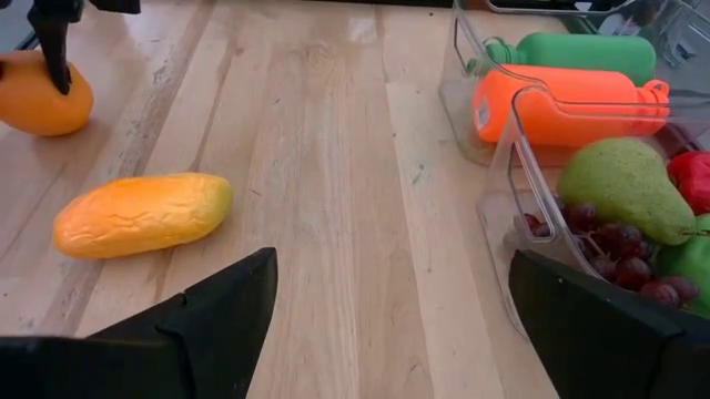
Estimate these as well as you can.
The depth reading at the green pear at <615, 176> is 26.3 centimeters.
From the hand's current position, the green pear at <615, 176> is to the right.
